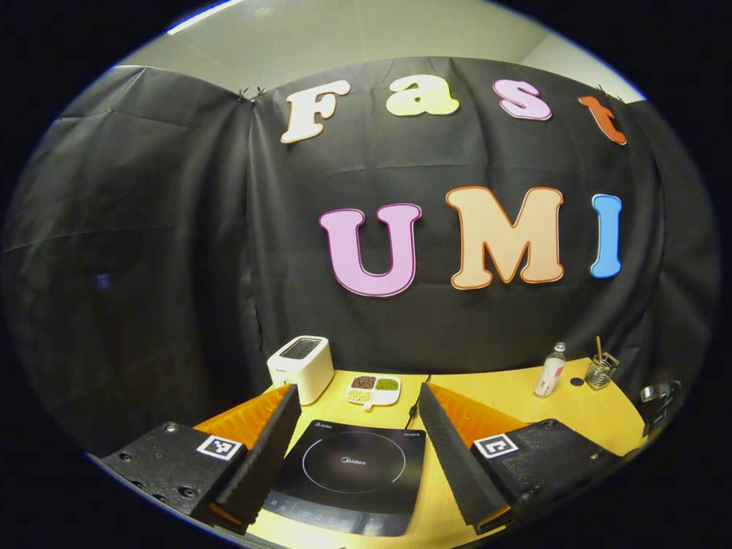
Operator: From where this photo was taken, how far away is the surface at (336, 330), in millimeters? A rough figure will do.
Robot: Estimated at 700 mm.
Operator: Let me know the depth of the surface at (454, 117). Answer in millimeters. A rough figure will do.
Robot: That's 543 mm.
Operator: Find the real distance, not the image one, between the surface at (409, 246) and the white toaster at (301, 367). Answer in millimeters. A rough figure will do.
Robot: It's about 420 mm.
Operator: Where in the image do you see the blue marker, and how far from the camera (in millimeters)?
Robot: The camera can't see the blue marker from here.
